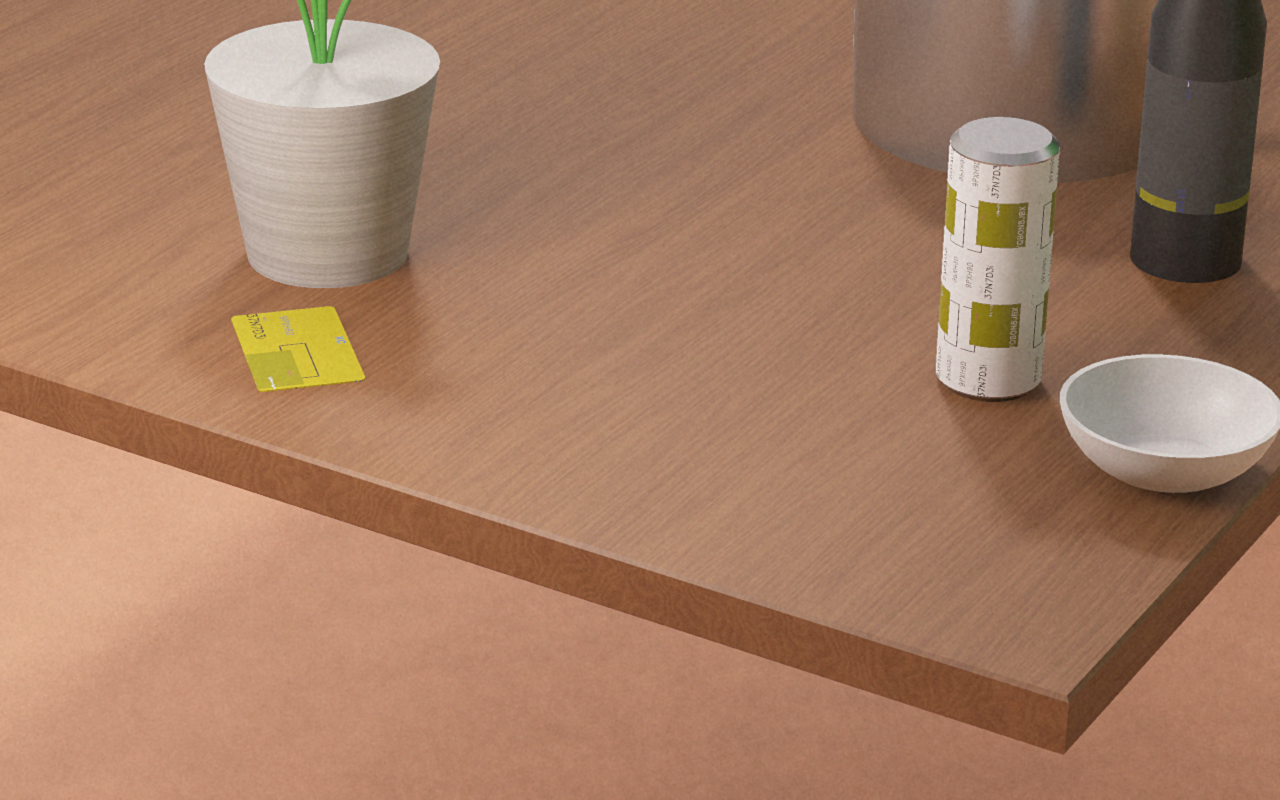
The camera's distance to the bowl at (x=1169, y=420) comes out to 5.6 feet.
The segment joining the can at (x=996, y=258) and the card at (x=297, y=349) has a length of 1.2 feet.
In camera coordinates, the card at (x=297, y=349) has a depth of 5.8 feet.
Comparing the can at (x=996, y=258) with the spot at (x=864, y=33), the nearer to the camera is the can at (x=996, y=258).
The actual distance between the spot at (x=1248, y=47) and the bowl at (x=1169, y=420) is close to 0.7 feet.
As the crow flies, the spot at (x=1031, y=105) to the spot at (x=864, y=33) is 0.4 feet.
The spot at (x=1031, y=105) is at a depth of 6.4 feet.
